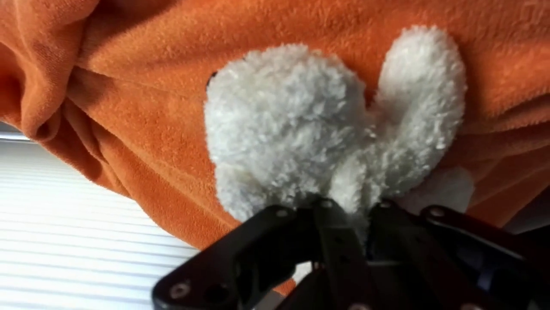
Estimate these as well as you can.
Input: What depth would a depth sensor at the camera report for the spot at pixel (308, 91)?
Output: approx. 11.9 cm
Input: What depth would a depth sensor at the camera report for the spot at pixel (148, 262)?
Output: approx. 53.4 cm
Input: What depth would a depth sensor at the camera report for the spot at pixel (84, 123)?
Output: approx. 32.8 cm
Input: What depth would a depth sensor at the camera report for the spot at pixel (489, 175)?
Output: approx. 22.0 cm
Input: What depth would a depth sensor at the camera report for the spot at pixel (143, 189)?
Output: approx. 34.6 cm
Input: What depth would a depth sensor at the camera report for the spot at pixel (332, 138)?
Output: approx. 12.7 cm
